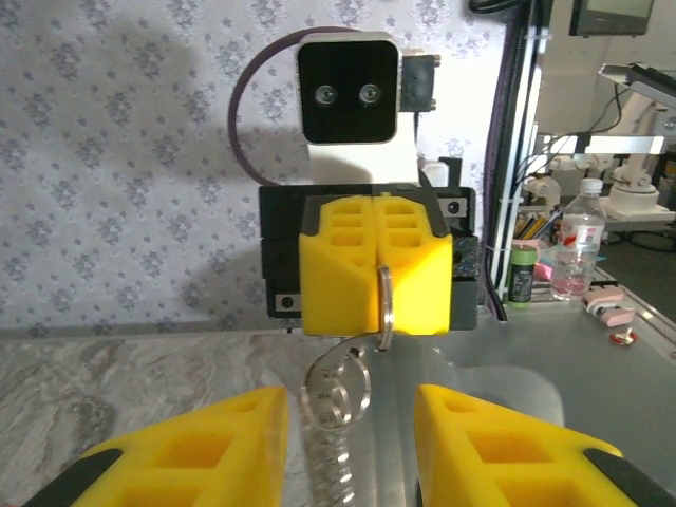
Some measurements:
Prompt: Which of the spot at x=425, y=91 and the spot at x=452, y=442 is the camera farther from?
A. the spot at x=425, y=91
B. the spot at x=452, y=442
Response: A

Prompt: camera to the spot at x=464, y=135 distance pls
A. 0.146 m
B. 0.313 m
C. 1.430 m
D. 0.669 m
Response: D

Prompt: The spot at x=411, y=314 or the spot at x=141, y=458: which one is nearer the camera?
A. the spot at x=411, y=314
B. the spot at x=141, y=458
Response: B

